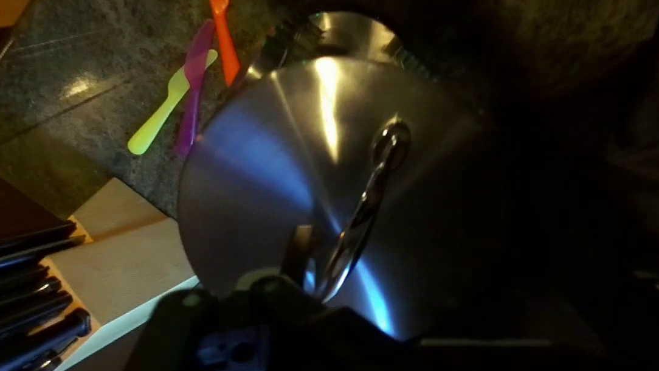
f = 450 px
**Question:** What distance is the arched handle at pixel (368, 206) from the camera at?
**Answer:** 8.7 in.

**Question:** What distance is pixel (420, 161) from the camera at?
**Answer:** 9.4 in.

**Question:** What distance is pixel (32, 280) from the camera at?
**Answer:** 16.5 in.

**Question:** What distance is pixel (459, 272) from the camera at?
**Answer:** 10.5 in.

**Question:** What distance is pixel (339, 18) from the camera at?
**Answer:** 19.6 in.

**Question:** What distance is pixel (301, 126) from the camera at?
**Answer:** 9.0 in.

